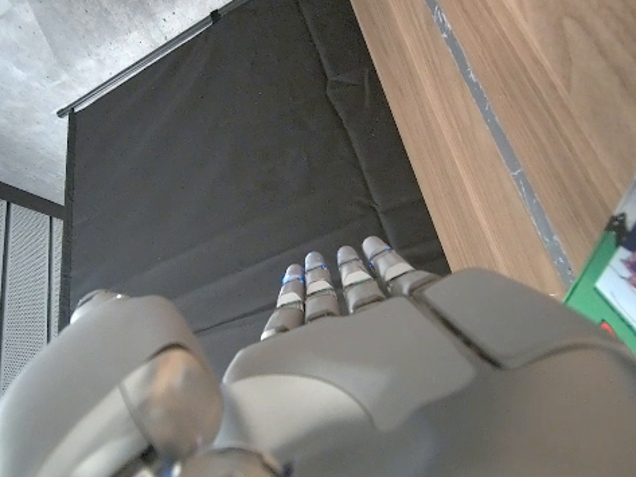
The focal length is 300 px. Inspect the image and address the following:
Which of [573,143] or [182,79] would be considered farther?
[182,79]

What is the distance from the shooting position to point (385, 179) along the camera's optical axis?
573 mm

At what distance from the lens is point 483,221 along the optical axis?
36.2 centimetres

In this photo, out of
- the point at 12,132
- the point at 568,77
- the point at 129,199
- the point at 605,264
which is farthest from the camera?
the point at 12,132

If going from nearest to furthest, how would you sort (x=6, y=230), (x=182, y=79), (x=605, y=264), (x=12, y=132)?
(x=605, y=264) < (x=182, y=79) < (x=12, y=132) < (x=6, y=230)

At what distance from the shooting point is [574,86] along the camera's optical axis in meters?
0.20

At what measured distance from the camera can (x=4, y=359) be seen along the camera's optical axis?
987 millimetres

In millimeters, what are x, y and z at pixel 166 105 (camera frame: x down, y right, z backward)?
(-331, -411, -761)

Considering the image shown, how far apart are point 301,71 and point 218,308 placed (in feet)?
1.69

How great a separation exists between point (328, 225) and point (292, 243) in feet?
0.25

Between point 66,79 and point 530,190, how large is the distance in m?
1.23

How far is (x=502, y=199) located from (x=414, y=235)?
21.9cm

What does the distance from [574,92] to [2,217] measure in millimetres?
1776

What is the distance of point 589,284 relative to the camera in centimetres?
15.3

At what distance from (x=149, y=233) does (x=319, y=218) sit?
399 millimetres

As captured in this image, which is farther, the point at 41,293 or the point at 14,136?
the point at 41,293

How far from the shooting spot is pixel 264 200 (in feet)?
2.00

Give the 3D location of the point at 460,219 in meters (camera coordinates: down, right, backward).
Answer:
(-0.022, 0.180, -0.422)

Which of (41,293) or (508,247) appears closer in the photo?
(508,247)

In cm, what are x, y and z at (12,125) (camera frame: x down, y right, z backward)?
(-38.2, -111.3, -94.2)

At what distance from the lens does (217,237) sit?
0.61 meters

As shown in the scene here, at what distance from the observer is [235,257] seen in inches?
22.97

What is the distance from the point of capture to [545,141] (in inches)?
9.42
